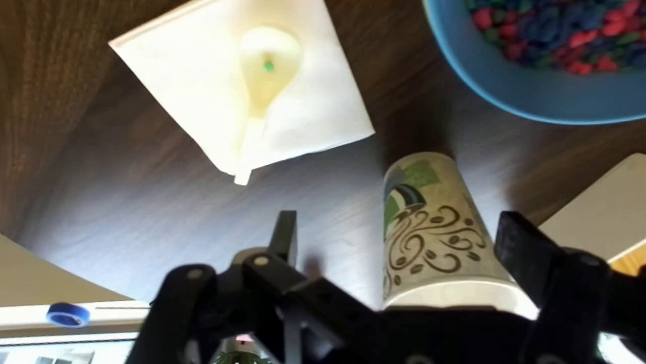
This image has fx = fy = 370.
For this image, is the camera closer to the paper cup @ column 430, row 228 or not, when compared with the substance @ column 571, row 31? no
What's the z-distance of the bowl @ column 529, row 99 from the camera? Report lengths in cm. 16.6 centimeters or so.
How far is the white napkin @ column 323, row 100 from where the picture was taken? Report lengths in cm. It's roughly 24.6 centimeters from the lens.
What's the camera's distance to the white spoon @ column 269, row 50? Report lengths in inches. 8.6 inches, roughly.
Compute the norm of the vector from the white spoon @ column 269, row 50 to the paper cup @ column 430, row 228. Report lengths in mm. Estimated: 145 millimeters.
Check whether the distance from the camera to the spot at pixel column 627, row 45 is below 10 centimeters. no
